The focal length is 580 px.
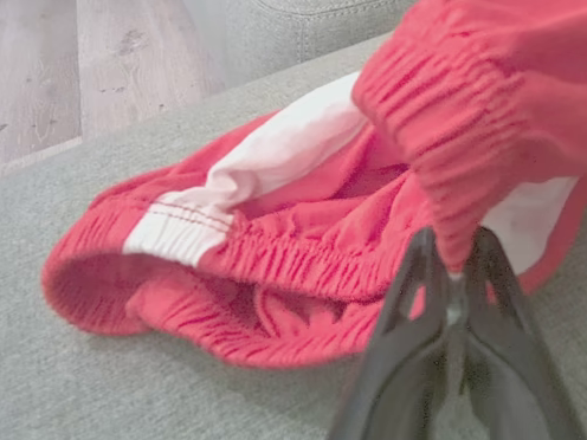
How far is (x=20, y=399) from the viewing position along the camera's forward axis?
0.184m

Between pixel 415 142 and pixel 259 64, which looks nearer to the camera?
pixel 415 142

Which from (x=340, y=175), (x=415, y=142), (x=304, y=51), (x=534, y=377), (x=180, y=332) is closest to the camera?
(x=534, y=377)

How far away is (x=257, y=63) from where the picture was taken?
0.538 meters

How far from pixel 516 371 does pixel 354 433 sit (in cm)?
2.1

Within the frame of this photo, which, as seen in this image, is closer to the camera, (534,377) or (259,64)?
(534,377)

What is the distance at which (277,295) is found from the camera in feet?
0.543

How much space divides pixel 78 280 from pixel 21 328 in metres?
0.036

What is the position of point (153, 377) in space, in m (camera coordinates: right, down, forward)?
(-0.036, 0.043, 0.173)

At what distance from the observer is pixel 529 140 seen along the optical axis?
0.087m

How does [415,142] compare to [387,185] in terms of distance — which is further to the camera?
[387,185]

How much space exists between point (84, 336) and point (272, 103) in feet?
0.442

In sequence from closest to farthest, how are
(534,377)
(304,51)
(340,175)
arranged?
(534,377) < (340,175) < (304,51)

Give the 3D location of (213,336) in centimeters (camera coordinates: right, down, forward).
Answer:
(-1.9, 2.9, 15.8)

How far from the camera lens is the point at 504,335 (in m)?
0.075

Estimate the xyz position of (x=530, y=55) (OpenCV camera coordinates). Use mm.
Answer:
(38, -27, 88)

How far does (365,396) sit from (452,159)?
0.037m

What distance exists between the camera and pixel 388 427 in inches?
2.61

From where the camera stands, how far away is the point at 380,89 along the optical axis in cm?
9.3

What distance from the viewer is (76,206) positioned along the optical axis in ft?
0.849

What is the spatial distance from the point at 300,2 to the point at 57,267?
37.1cm

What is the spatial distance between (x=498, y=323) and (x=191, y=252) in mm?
103

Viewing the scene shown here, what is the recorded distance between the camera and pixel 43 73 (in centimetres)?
137.6
